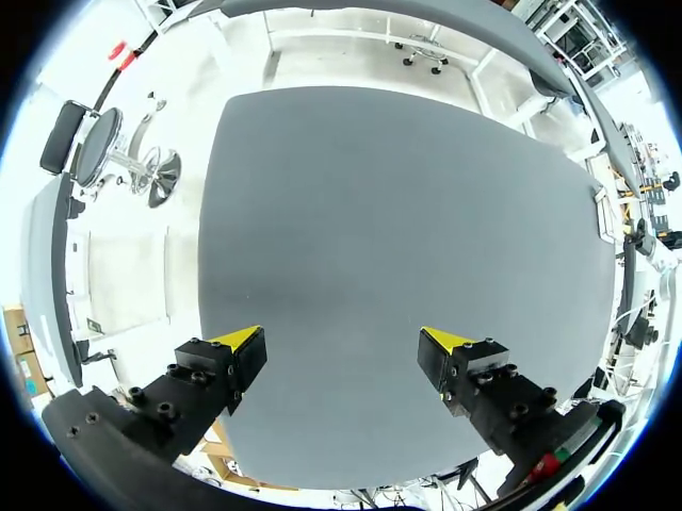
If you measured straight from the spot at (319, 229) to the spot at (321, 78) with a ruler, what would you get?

~52.1in

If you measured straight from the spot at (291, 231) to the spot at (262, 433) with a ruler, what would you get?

~12.1in

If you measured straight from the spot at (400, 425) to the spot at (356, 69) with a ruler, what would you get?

~65.4in

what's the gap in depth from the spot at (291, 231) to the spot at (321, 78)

~31.9in

